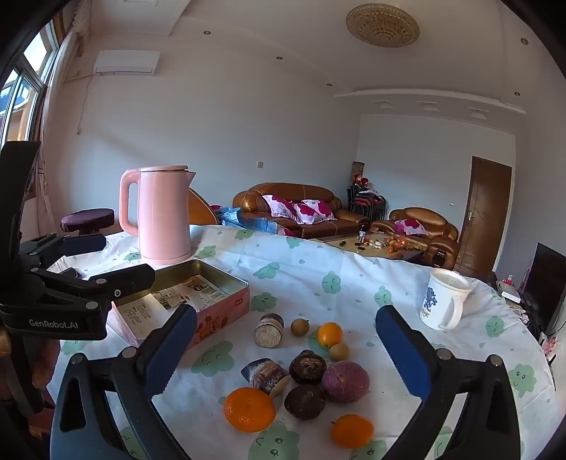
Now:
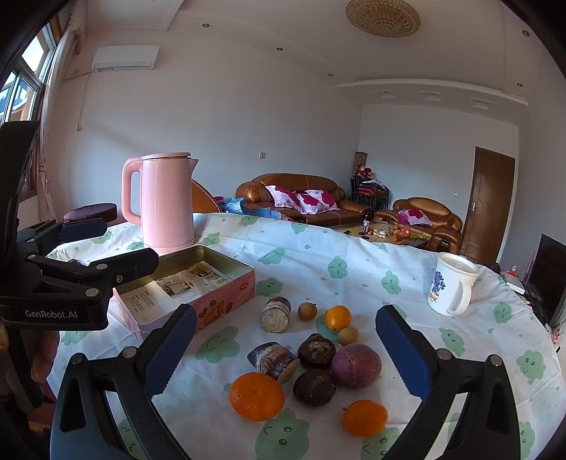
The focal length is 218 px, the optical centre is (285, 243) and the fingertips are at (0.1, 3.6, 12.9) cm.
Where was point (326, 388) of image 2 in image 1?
[316, 403]
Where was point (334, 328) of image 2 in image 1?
[325, 344]
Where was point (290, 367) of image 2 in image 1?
[282, 383]
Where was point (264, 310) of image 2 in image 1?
[258, 326]
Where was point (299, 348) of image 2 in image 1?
[290, 364]
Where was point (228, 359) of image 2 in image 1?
[223, 373]
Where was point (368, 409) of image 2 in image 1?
[356, 423]
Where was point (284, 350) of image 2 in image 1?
[276, 366]
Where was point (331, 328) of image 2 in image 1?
[323, 344]
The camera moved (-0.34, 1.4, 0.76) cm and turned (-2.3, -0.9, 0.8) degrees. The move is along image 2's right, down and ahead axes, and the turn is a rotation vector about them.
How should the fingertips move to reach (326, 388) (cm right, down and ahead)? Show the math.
In image 1: (316, 403)
Lens distortion: too large to triangulate
Depth ≈ 16.5 cm
Right of the camera ≈ 3.7 cm
Down from the camera ≈ 13.3 cm
From the fingertips = (right, down, depth) − fingertips = (3.7, 13.3, 16.5) − (0.1, 3.6, 12.9) = (3.6, 9.7, 3.6) cm
Between the fingers? no
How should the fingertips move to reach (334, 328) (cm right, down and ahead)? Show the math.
In image 1: (325, 344)
Lens distortion: small
With the camera's turn undone = (325, 344) rotated by (2.3, 0.9, -0.8) degrees = (329, 333)
Shift in x = 329 − 334 = -5 px, too small to triangulate
Depth ≈ 26.3 cm
Right of the camera ≈ 6.3 cm
Down from the camera ≈ 11.1 cm
From the fingertips = (right, down, depth) − fingertips = (6.3, 11.1, 26.3) − (0.1, 3.6, 12.9) = (6.2, 7.5, 13.4) cm
Between the fingers? no
